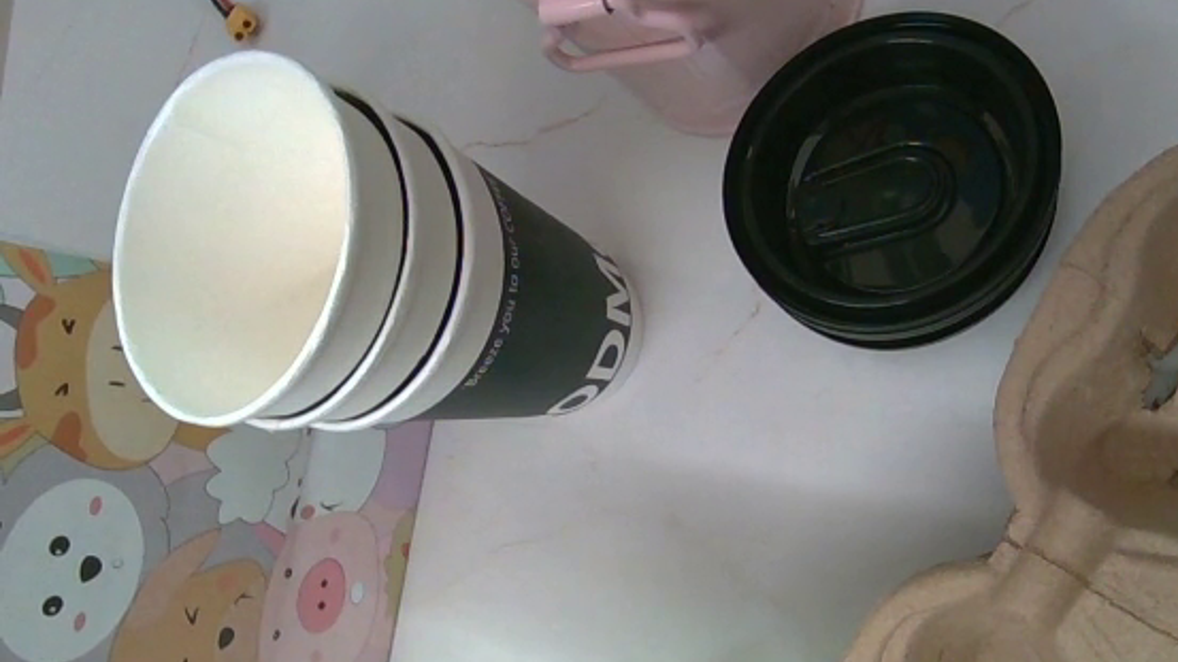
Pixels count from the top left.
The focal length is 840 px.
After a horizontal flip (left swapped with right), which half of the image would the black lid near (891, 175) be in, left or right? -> left
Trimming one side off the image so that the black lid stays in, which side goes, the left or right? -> left
